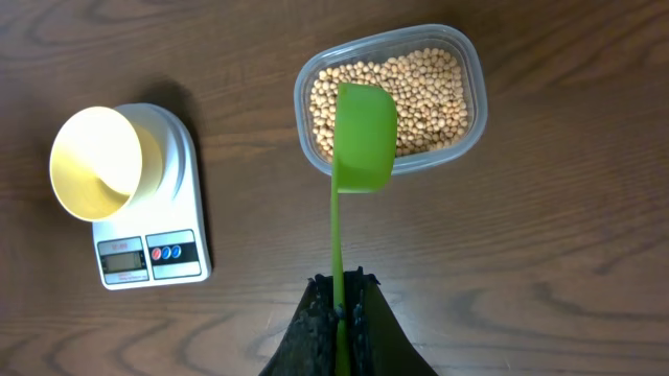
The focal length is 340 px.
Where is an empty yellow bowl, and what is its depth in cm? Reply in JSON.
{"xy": [94, 162], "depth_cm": 38.8}
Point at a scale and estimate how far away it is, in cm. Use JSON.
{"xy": [157, 256], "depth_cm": 40.2}
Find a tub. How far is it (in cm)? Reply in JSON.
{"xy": [473, 72], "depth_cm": 27.1}
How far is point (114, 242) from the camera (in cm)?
41.4
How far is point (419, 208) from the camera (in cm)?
34.8
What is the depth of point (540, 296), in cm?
31.7
